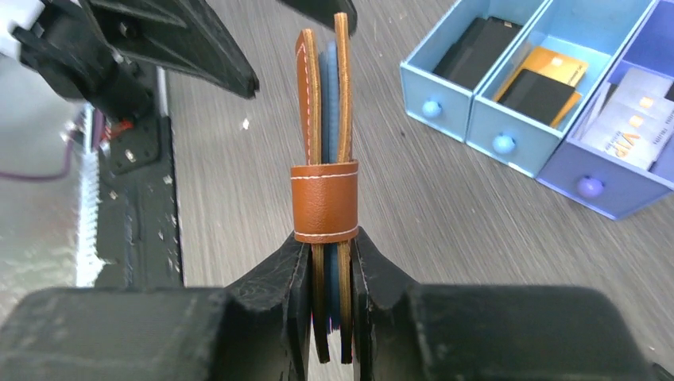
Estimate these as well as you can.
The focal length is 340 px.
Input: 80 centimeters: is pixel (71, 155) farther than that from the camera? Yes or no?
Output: No
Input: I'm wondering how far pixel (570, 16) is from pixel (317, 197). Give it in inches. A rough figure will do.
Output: 15 inches
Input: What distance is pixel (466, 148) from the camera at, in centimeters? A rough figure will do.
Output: 35 centimeters
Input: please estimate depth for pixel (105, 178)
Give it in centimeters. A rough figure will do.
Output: 44 centimeters
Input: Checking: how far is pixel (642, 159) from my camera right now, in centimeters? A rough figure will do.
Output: 29 centimeters
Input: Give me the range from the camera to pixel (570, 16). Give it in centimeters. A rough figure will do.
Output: 35 centimeters
